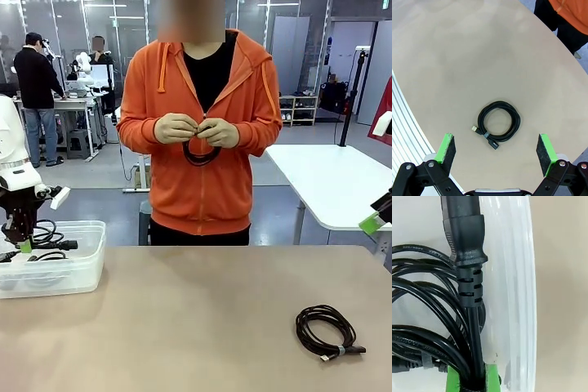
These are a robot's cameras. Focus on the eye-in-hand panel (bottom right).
<question>What's the front-to-back distance from pixel (525, 199) to pixel (552, 219), relative to the camera?
(A) 111 mm
(B) 256 mm
(C) 169 mm</question>
<answer>A</answer>
<question>Any idea how far the bin at (521, 287) is from pixel (525, 199)?
(A) 119 mm
(B) 55 mm
(C) 26 mm
(D) 256 mm</question>
<answer>B</answer>
<question>Report the point-to-point distance between pixel (552, 219) and pixel (506, 300).
(A) 219 mm
(B) 47 mm
(C) 475 mm
(D) 101 mm</question>
<answer>D</answer>
<question>Determine the distance from pixel (441, 275) to pixel (454, 199).
(A) 138 mm
(B) 34 mm
(C) 68 mm</question>
<answer>A</answer>
<question>Which one is more in the foreground, pixel (454, 199) or the bin at (521, 287)?
(A) the bin at (521, 287)
(B) pixel (454, 199)</question>
<answer>B</answer>
